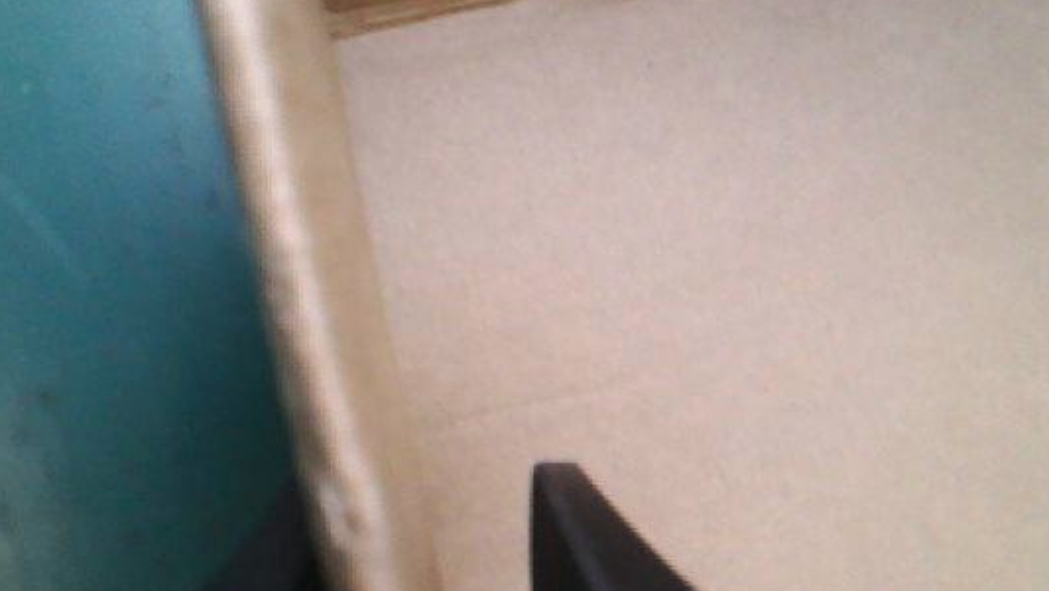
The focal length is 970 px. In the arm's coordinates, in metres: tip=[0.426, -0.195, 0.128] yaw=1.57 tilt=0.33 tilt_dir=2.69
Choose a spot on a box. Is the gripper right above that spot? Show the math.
Box: at (654, 166)
Where the gripper would land: (394, 453)
Offset right in the picture ≈ 0.046 m
Offset up in the picture ≈ 0.048 m
Picture right, in the arm's axes = (cos(yaw), sin(yaw)) = (cos(1.57), sin(1.57)) = (0.001, 1.000)
Picture up, in the arm's axes = (-sin(yaw), cos(yaw)) = (-1.000, 0.001)
Move = offset right × picture right + offset up × picture up = 0.046 × (0.001, 1.000) + 0.048 × (-1.000, 0.001) = (-0.048, 0.046) m
Goal = tip + move = (0.426, -0.195) + (-0.048, 0.046) = (0.378, -0.149) m
Length of the move = √((-0.048)² + 0.046²) = 0.066 m
Lined up (within 0.02 m)? 0.066 ≥ 0.02, so no
